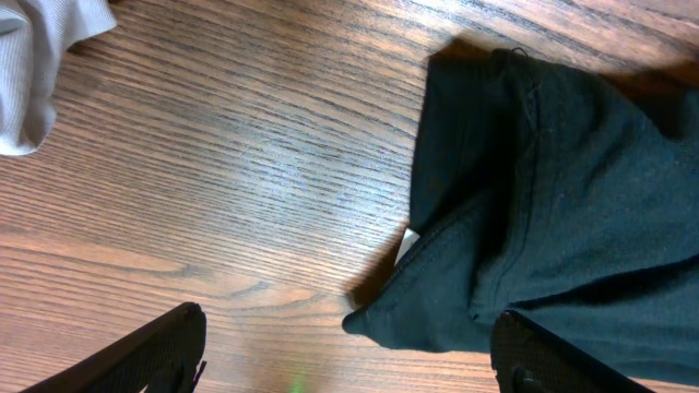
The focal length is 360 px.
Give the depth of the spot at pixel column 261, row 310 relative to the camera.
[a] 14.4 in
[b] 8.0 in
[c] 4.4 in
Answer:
b
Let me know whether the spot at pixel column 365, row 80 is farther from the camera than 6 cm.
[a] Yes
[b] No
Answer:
a
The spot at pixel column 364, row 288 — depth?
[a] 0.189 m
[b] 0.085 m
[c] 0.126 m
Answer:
a
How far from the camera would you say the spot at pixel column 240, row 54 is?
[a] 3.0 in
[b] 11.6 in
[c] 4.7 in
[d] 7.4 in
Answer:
c
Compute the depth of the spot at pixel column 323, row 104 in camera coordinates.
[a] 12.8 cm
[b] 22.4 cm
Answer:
a
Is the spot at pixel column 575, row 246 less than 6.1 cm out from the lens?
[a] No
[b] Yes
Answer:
a
